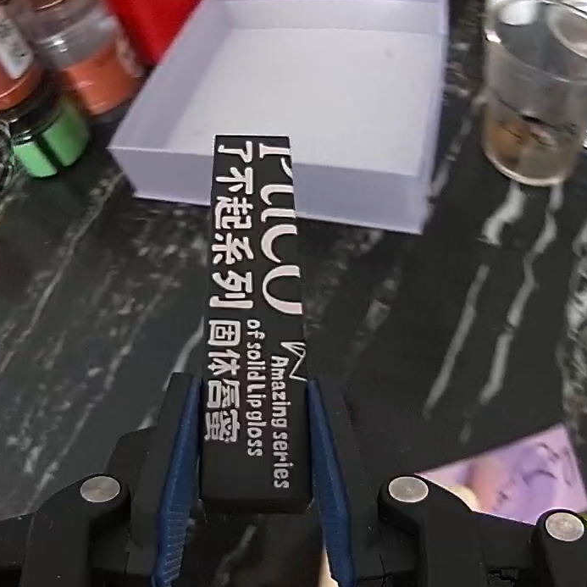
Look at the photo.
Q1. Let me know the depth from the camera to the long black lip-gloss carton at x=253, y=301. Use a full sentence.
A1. The long black lip-gloss carton at x=253, y=301 has a depth from the camera of 0.13 meters.

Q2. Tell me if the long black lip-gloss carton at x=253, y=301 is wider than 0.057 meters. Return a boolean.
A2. false

